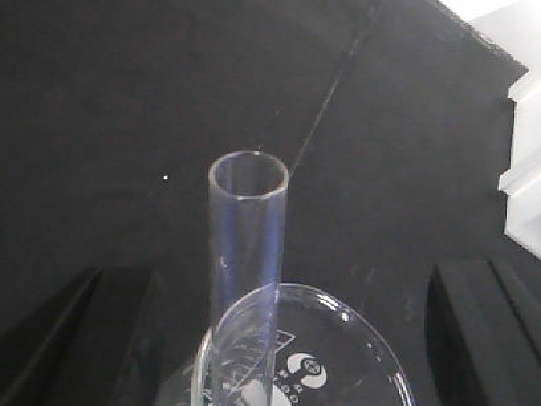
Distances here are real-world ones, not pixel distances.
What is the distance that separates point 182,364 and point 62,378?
21.1cm

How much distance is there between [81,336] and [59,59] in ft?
0.960

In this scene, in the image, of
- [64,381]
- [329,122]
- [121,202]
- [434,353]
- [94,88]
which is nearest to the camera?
[64,381]

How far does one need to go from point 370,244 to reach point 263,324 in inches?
9.75

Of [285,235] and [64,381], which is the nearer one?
[64,381]

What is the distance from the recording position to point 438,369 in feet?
0.356

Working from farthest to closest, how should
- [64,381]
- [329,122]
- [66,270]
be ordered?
[329,122], [66,270], [64,381]

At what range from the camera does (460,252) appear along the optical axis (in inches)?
17.12

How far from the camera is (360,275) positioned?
37.9cm

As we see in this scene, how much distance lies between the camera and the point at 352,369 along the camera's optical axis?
23.0 cm

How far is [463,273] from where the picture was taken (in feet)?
0.349

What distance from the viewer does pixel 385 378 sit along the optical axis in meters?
0.225

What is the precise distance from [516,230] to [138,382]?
0.414 metres

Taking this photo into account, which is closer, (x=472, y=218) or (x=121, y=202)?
(x=121, y=202)

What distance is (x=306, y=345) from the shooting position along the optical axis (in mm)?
232

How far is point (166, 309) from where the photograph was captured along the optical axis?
306mm

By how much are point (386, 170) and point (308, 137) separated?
6.2 cm

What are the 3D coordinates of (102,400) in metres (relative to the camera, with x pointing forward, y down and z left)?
(0.083, 0.024, 0.020)

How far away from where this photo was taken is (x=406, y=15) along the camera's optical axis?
1.926 feet

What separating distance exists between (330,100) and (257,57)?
6.0 cm

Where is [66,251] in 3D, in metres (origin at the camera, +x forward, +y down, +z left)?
(0.299, 0.021, 0.090)

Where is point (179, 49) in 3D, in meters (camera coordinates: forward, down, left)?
(0.409, -0.096, 0.057)

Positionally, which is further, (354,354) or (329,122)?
(329,122)
